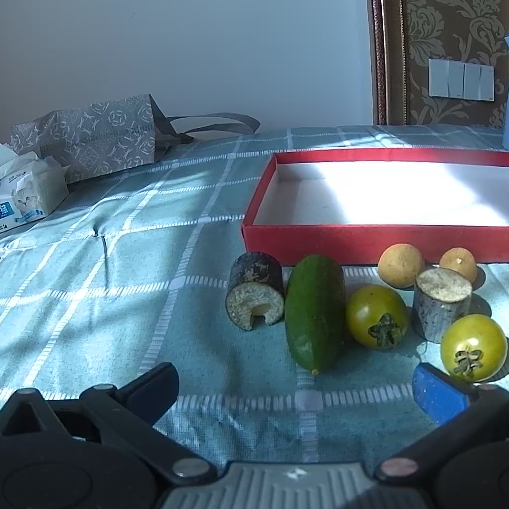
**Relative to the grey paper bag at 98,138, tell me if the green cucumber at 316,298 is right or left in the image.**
right

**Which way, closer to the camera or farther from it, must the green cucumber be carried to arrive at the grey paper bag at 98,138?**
farther

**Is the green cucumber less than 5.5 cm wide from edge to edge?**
yes

